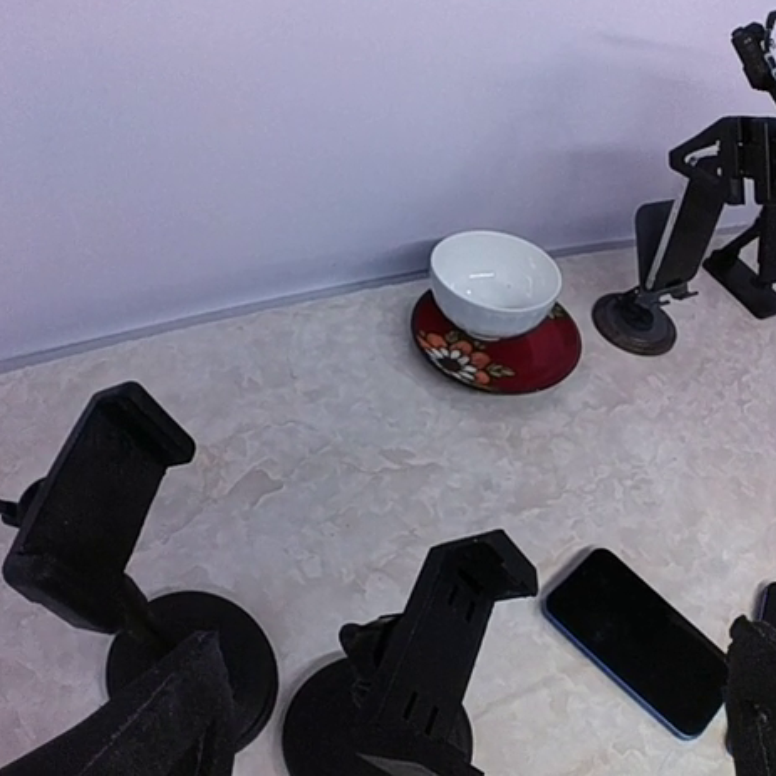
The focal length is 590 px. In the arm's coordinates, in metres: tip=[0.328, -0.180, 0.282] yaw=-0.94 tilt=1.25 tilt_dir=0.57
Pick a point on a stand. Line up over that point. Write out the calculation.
Stand: pixel (381, 709)
Going straight down, the gripper lands at: (438, 731)
Gap right in the picture ≈ -0.016 m
Gap up in the picture ≈ 0.003 m
Picture right, in the arm's axes = (cos(yaw), sin(yaw)) = (cos(-0.94), sin(-0.94)) = (0.590, -0.808)
Picture up, in the arm's axes = (-sin(yaw), cos(yaw)) = (0.808, 0.590)
Move = gap right · picture right + gap up · picture up = -0.016 · (0.590, -0.808) + 0.003 · (0.808, 0.590) = (-0.007, 0.015) m
Target = tip + move = (0.328, -0.180) + (-0.007, 0.015) = (0.321, -0.165) m
Length of the move = √((-0.007)² + 0.015²) = 0.017 m
Lined up already (within 0.02 m)? 0.017 < 0.02, so yes
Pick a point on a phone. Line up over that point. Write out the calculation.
Phone: pixel (609, 612)
Going straight down, the gripper lands at: (438, 731)
Gap right in the picture ≈ 0.137 m
Gap up in the picture ≈ 0.122 m
Picture right, in the arm's axes = (cos(yaw), sin(yaw)) = (cos(-0.94), sin(-0.94)) = (0.590, -0.808)
Picture up, in the arm's axes = (-sin(yaw), cos(yaw)) = (0.808, 0.590)
Move = gap right · picture right + gap up · picture up = 0.137 · (0.590, -0.808) + 0.122 · (0.808, 0.590) = (0.179, -0.039) m
Target = tip + move = (0.328, -0.180) + (0.179, -0.039) = (0.507, -0.219) m
Length of the move = √(0.179² + (-0.039)²) = 0.183 m
Lined up already (within 0.02 m)? 0.183 ≥ 0.02, so no
